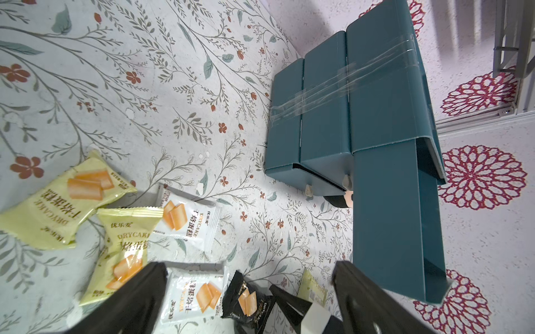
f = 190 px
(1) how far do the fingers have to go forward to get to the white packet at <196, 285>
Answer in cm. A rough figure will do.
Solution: 7 cm
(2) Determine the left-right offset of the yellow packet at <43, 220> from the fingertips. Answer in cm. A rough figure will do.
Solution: 16 cm left
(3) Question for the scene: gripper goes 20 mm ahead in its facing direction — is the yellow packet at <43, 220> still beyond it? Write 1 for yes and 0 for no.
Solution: 1
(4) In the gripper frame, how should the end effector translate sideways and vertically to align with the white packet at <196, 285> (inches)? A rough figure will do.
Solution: 3 in left, 5 in down
